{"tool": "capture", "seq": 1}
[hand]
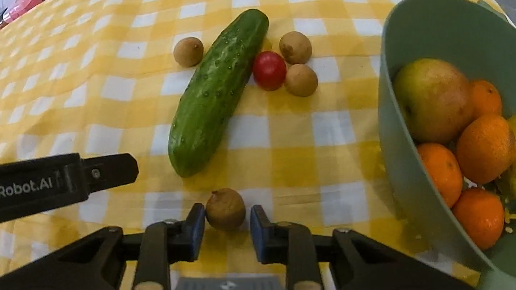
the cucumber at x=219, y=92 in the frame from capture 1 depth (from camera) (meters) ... 0.179
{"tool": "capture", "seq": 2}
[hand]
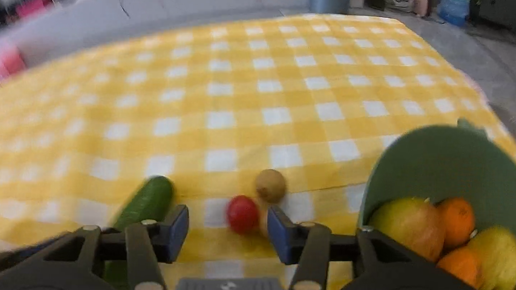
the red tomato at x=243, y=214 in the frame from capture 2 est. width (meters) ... 0.026
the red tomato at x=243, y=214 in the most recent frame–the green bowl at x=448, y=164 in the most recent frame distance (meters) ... 0.167
